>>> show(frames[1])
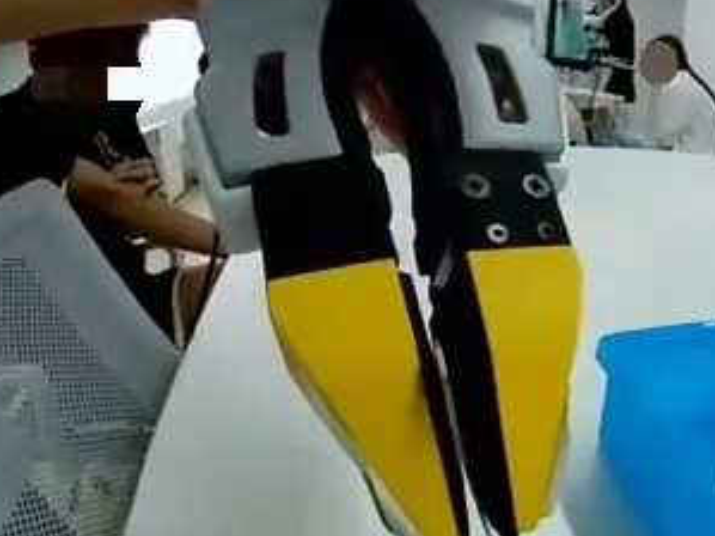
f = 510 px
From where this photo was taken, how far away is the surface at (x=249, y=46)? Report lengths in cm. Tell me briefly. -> Maybe 10.1 cm.
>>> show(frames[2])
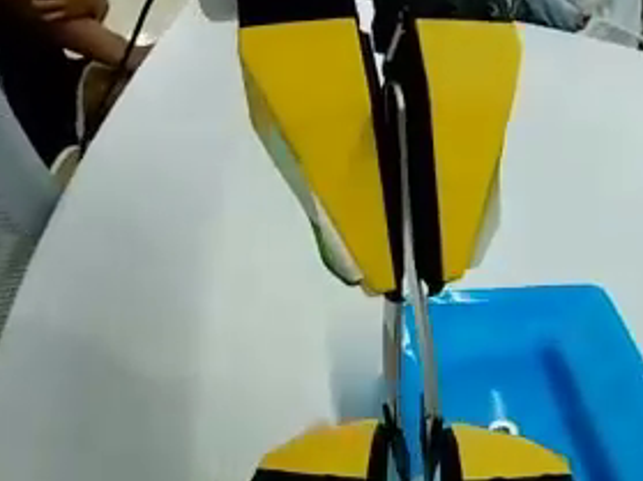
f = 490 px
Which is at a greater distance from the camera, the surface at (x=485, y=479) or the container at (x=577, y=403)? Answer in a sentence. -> The container at (x=577, y=403), it's more distant.
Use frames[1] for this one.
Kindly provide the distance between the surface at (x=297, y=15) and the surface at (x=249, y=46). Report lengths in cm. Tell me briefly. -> Looks like 1.4 cm.
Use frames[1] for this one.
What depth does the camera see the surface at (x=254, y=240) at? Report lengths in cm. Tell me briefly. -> Depth: 9.0 cm.
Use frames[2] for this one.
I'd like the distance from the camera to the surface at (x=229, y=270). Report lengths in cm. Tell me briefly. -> About 29.7 cm.
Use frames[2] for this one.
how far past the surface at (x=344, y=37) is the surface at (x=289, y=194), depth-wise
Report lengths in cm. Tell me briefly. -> Approximately 27.7 cm.
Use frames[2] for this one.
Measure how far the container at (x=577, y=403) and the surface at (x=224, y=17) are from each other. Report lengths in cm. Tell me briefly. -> About 25.2 cm, straight-line.
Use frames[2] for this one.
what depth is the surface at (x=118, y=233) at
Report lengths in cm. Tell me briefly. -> Maybe 31.2 cm.
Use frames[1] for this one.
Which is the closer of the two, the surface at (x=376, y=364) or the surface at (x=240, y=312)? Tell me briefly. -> The surface at (x=376, y=364), it seems.
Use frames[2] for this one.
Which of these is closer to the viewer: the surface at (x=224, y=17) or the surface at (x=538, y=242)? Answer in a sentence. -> Pretty sure it's the surface at (x=224, y=17).
